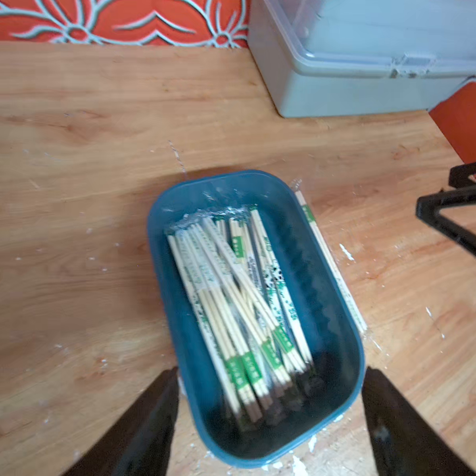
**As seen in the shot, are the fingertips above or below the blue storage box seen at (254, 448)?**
In the shot, the fingertips are above the blue storage box seen at (254, 448).

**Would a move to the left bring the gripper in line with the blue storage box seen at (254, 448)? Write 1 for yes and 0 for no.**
1

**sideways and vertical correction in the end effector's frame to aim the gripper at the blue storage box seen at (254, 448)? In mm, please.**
Move the gripper 10 millimetres to the left and 160 millimetres down.

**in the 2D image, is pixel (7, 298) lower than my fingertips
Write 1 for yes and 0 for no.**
0.

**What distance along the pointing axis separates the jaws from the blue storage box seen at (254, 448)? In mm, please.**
Still 58 millimetres.

